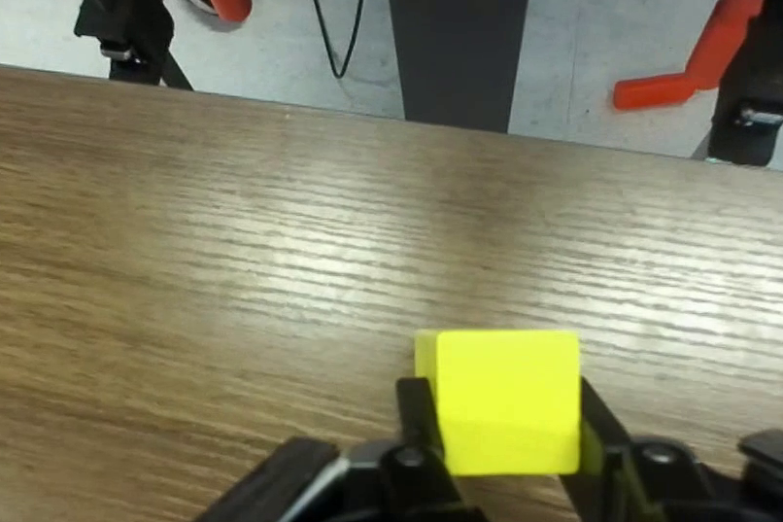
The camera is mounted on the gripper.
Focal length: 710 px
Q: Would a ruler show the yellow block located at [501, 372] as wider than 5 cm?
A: Nope
